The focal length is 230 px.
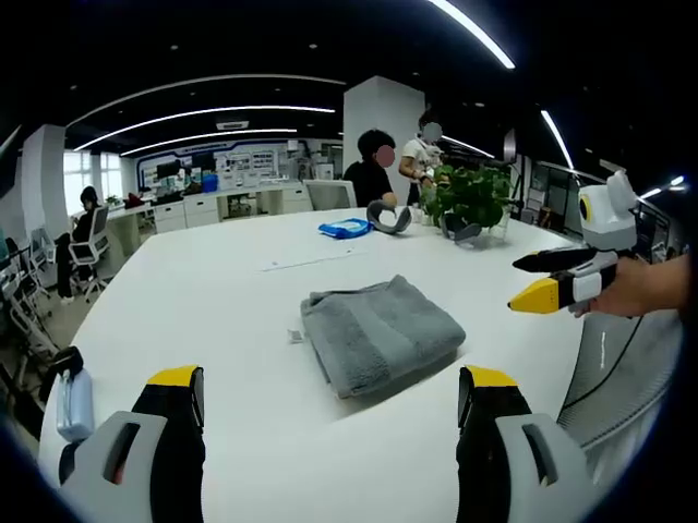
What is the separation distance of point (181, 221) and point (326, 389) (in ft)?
8.997

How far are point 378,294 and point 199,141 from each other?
6935 mm

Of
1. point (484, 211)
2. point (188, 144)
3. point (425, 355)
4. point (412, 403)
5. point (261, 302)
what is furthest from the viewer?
point (188, 144)

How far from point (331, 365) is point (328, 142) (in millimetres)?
6804

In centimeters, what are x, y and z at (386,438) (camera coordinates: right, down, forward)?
(4.4, 16.4, 17.0)

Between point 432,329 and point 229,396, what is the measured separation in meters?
0.260

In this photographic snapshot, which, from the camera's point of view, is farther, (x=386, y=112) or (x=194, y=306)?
(x=386, y=112)

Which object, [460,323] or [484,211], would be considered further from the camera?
[484,211]

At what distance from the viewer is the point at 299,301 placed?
398 mm

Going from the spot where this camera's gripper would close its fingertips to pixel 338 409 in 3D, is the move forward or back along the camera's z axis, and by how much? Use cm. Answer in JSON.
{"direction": "forward", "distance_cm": 8.0}

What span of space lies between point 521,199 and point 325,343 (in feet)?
7.566

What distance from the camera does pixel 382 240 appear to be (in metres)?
0.739

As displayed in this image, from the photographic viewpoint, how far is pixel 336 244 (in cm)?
68.3

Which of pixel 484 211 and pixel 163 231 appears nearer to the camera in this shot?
pixel 484 211

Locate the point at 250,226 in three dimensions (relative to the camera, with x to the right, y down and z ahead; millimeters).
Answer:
(-363, -157, 879)

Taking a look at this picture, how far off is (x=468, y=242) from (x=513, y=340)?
518 mm

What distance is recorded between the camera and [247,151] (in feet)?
18.086

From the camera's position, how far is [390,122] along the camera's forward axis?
10.353 feet

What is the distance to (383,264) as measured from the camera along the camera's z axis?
0.556 m

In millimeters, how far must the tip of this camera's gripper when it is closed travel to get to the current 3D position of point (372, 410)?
132

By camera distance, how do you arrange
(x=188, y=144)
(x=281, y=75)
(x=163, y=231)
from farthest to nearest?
(x=188, y=144) > (x=281, y=75) > (x=163, y=231)

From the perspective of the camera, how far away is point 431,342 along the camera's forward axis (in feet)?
0.841

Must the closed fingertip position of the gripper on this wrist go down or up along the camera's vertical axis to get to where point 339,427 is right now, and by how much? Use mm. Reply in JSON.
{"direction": "down", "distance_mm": 107}

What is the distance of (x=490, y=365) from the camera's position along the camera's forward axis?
24.4cm

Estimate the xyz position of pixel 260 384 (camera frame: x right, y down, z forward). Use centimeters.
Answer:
(-9.2, 13.7, 22.9)

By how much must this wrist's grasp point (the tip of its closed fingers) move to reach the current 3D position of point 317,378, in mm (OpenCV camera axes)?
(-23, 81, 119)

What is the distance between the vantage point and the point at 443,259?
595 millimetres
